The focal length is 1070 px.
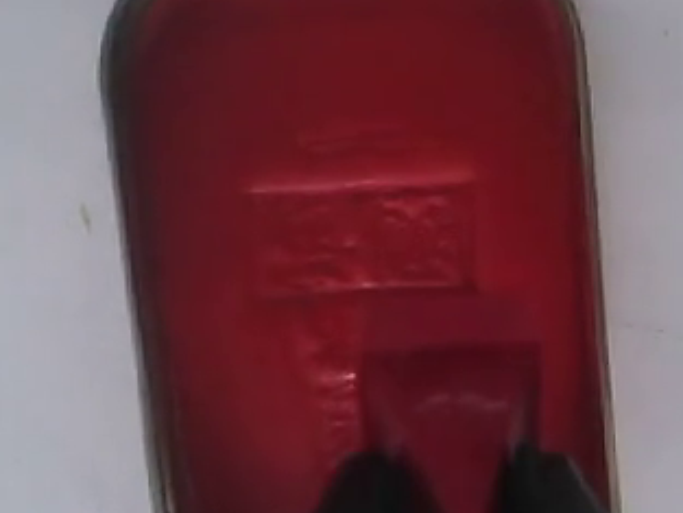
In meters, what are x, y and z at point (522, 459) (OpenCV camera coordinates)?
(0.019, 0.021, 0.111)

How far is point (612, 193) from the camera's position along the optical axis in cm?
20.6

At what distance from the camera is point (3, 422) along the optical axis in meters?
0.22

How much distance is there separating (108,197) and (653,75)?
0.358ft

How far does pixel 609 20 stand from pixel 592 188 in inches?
1.28

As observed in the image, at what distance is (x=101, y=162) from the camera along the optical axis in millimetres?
216

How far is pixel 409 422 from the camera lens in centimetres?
11.4

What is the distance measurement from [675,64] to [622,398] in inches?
2.61

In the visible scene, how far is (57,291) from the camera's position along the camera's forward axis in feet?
0.72

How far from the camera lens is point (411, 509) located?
10.8 centimetres

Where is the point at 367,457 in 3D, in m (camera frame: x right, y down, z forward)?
(0.003, 0.021, 0.114)

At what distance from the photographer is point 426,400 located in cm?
11.5

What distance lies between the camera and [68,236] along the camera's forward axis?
0.22 meters

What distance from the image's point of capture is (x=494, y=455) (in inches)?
4.34

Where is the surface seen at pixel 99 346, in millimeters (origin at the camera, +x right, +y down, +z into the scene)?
(-48, 18, 220)
